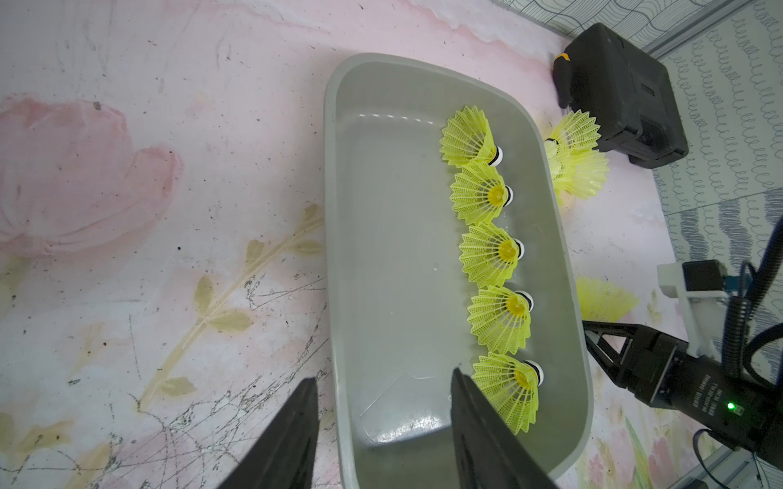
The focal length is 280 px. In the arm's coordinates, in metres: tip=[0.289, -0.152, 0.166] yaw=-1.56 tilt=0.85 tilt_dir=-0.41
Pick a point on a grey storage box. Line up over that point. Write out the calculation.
Grey storage box: at (328, 212)
Spot straight below the gripper: (309, 353)
Offset right in the picture ~ -0.005 m (as if seen from straight overhead; perspective puts the point's pixel right of the landing spot)
Offset up in the picture ~ 0.092 m
Picture right, in the arm's axes = (cos(yaw), sin(yaw)) = (cos(-1.56), sin(-1.56)) = (0.011, -1.000)
Picture up, in the arm's axes = (-sin(yaw), cos(yaw)) = (1.000, 0.011)
Move = offset right * picture right + offset up * picture up = -0.005 * (0.011, -1.000) + 0.092 * (1.000, 0.011) = (0.092, 0.006) m
Target = tip + move = (0.289, -0.152) + (0.092, 0.006) = (0.381, -0.146) m
Distance to move = sqrt(0.092**2 + 0.006**2) = 0.092 m
Already lined up (within 0.02 m)? 0.092 >= 0.02, so no
